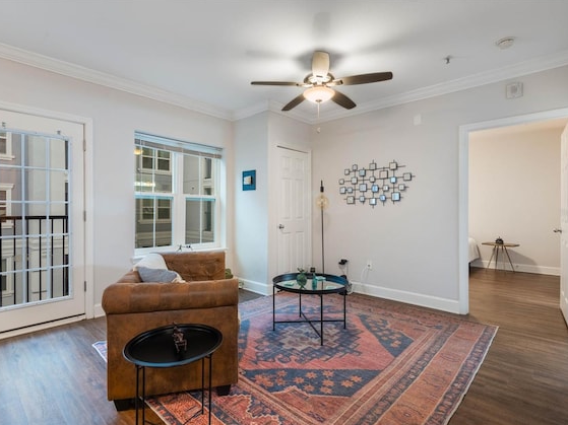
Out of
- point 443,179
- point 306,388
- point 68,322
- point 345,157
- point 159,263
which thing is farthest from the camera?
point 345,157

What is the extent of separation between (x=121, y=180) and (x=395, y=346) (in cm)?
341

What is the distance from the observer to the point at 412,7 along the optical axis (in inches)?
92.8

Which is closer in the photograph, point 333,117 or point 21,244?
point 21,244

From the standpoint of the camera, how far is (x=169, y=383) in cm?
188

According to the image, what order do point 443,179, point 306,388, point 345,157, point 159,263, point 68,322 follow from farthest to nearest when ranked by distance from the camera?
point 345,157
point 443,179
point 68,322
point 159,263
point 306,388

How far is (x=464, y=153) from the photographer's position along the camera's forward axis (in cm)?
368

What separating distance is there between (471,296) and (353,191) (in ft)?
7.13

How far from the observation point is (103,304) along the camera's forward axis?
5.85 feet

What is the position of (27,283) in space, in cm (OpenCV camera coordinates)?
(-256, 71, 298)

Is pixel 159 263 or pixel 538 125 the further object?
pixel 538 125

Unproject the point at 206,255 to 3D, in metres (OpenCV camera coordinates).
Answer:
(-0.84, 0.46, 3.32)

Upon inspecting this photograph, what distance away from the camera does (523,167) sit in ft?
19.8

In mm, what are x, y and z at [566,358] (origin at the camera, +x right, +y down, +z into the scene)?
(2257, 1172, 2579)

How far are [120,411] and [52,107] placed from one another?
2962 mm

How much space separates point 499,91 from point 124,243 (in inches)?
180

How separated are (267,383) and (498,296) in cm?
379

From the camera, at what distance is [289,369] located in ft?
7.60

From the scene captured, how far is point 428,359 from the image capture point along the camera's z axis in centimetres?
254

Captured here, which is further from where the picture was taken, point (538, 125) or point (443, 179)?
point (538, 125)

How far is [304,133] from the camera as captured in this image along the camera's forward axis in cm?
501

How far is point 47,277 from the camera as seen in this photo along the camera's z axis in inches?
122

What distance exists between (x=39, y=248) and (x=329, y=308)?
3.21m
